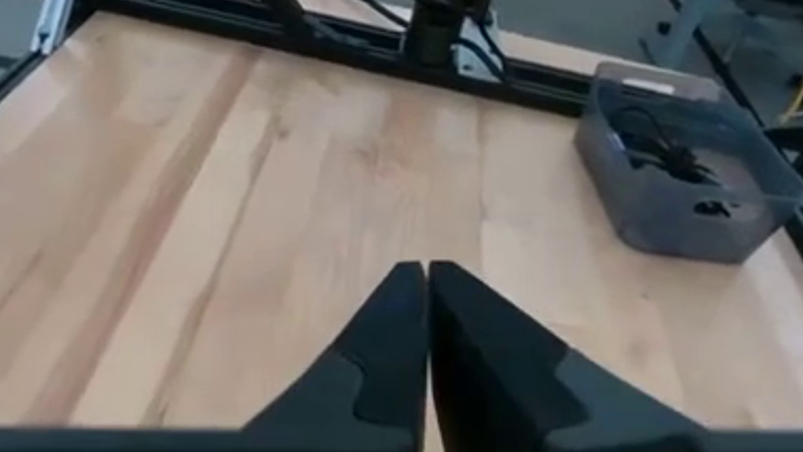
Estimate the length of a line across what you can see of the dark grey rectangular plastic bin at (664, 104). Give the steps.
True size ≈ 20.5 cm
Edges: (592, 84), (755, 247)
Size in pixels = √((755 − 592)² + (247 − 84)²) = 231 px
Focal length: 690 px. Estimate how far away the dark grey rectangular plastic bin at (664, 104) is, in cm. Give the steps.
Distance from the camera = focal length × true size ÷ size in pixels = 690 × 20.5 ÷ 231 = 61.2 cm
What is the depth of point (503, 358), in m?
0.072
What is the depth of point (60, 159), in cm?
52.3
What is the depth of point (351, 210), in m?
0.540
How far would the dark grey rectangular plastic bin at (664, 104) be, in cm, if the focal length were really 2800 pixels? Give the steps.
Distance from the camera = focal length × true size ÷ size in pixels = 2800 × 20.5 ÷ 231 = 248.5 cm
